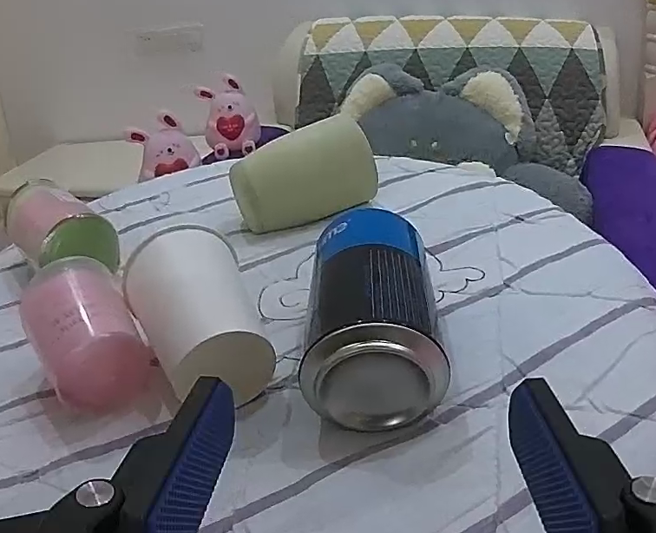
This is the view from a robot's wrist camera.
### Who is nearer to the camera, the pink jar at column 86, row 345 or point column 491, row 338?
the pink jar at column 86, row 345

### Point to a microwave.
no microwave visible

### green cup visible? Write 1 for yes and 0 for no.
1

